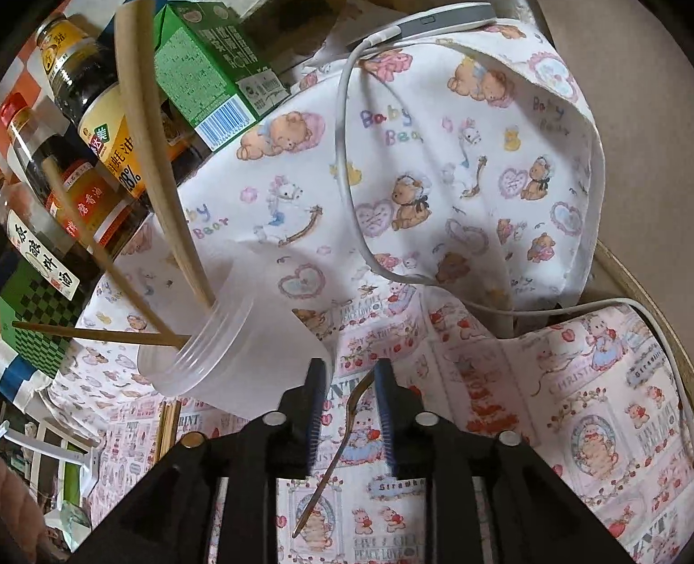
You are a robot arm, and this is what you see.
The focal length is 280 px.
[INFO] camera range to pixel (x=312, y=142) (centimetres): 13.5
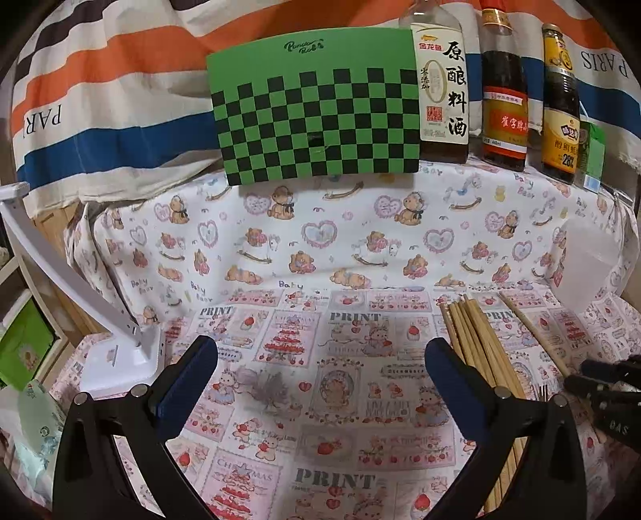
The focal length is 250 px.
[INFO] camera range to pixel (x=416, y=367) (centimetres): 19.4
